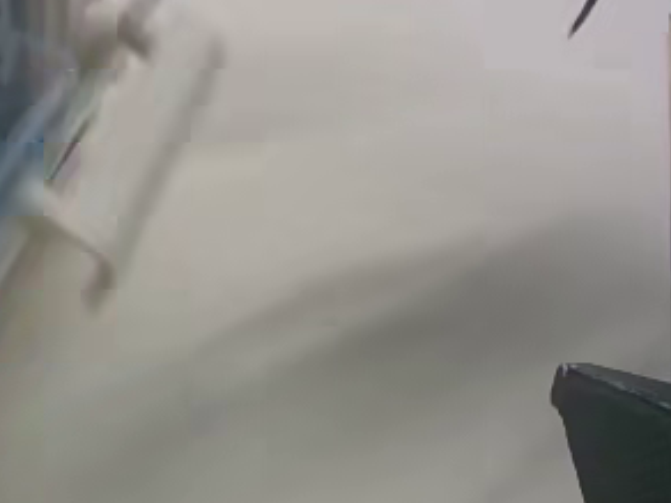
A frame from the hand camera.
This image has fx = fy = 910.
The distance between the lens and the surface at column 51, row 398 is 34.3 cm.
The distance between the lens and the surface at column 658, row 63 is 63.9 cm.
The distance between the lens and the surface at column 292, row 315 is 40.5 cm.
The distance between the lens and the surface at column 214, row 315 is 39.4 cm.
